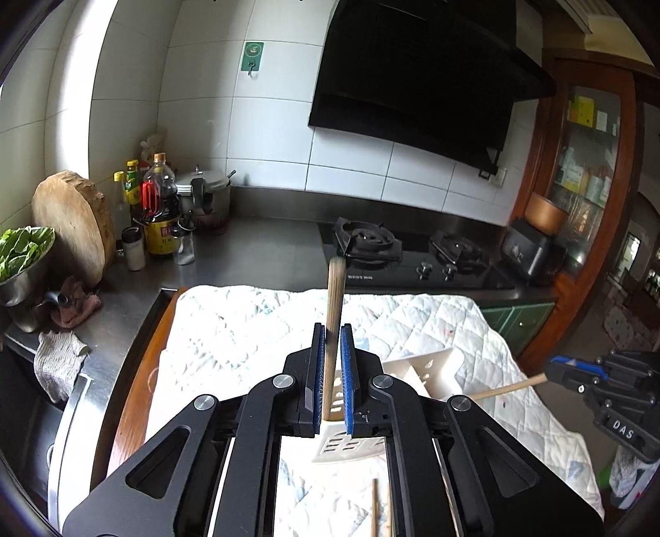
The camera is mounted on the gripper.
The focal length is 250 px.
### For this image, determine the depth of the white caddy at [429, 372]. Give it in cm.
About 29.4 centimeters

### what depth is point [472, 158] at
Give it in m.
About 0.939 meters

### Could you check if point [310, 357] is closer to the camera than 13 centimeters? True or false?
True

